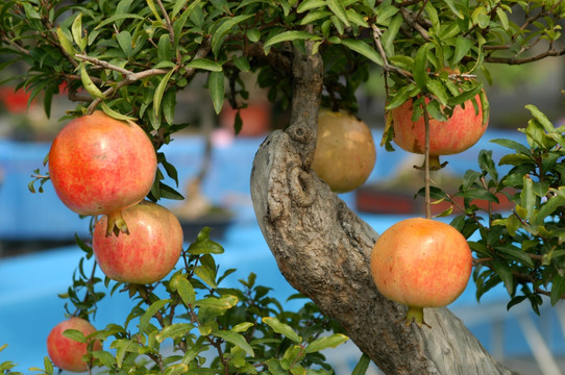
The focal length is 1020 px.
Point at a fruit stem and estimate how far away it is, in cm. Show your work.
Location: (427, 165)
Endpoints: (422, 103), (428, 218)
Apparent size = √((428 − 422)² + (218 − 103)²) = 115 px
Actual size ≈ 7.7 cm
Depth = focal length × actual size ÷ apparent size = 1020 × 7.7 ÷ 115 = 68.3 cm
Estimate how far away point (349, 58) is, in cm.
90.1
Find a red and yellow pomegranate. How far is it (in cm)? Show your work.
Location: (102, 166)
Endpoints: (58, 133), (143, 198)
Apparent size = √((143 − 58)² + (198 − 133)²) = 107 px
Actual size ≈ 6.7 cm
Depth = focal length × actual size ÷ apparent size = 1020 × 6.7 ÷ 107 = 63.9 cm
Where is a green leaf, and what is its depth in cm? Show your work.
Location: (291, 38)
Endpoints: (265, 42), (319, 36)
Apparent size = √((319 − 265)² + (42 − 36)²) = 54 px
Actual size ≈ 3.7 cm
Depth = focal length × actual size ÷ apparent size = 1020 × 3.7 ÷ 54 = 69.9 cm
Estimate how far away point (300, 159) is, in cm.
76.9
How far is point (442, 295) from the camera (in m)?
0.66
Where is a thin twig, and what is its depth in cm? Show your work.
Location: (385, 56)
Endpoints: (371, 25), (410, 79)
Apparent size = √((410 − 371)² + (79 − 25)²) = 67 px
Actual size ≈ 4.5 cm
Depth = focal length × actual size ÷ apparent size = 1020 × 4.5 ÷ 67 = 68.5 cm
